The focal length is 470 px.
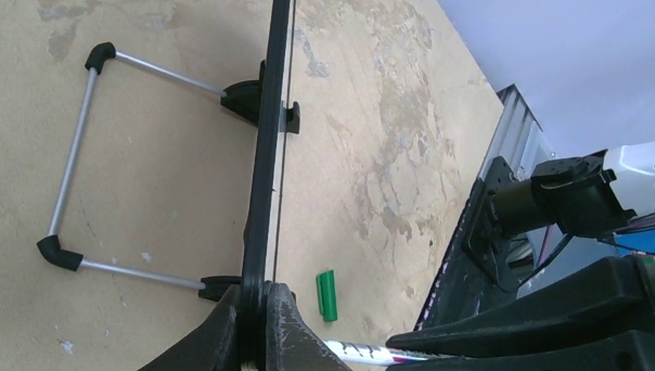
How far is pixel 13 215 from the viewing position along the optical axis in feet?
0.797

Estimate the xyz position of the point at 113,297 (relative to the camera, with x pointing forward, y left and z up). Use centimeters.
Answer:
(26.6, 12.9, -6.7)

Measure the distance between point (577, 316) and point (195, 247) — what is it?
0.228 m

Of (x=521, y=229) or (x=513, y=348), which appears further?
(x=521, y=229)

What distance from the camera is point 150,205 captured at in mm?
303

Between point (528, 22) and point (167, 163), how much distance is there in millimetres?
639

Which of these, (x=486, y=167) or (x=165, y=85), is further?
(x=486, y=167)

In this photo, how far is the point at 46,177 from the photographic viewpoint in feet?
0.859

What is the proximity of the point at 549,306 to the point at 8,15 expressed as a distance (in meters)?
0.349

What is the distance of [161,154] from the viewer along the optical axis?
32.1 cm

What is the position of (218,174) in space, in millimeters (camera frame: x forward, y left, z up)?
(351, 84, 8)

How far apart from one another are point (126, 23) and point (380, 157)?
278 mm

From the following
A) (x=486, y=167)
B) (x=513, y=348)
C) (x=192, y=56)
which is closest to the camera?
(x=513, y=348)

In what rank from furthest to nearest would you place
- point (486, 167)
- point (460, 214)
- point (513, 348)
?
1. point (486, 167)
2. point (460, 214)
3. point (513, 348)

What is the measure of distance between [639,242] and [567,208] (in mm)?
387

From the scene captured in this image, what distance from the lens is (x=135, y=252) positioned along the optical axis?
28.5 cm

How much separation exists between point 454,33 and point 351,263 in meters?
0.477

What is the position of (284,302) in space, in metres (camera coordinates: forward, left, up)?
(0.126, 0.012, -0.032)

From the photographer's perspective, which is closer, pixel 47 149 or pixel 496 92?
pixel 47 149

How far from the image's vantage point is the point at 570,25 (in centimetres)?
72.9

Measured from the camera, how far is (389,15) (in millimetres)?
621

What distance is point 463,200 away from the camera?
60.0 centimetres

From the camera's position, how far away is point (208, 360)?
8.5 cm
